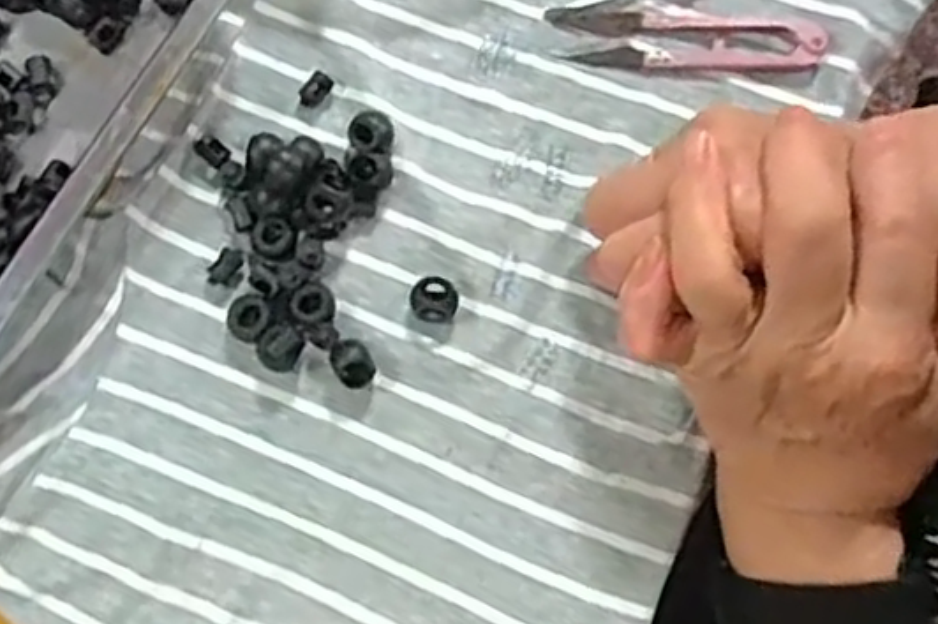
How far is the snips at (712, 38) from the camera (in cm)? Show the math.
Endpoints: (565, 24), (824, 29)
True size ~ 10.3 cm
Apparent size = sqrt((824 - 565)**2 + (29 - 24)**2) = 259 px
Focal length ~ 1010 px
Distance from the camera = focal length * true size / apparent size = 1010 * 10.3 / 259 = 40.2 cm
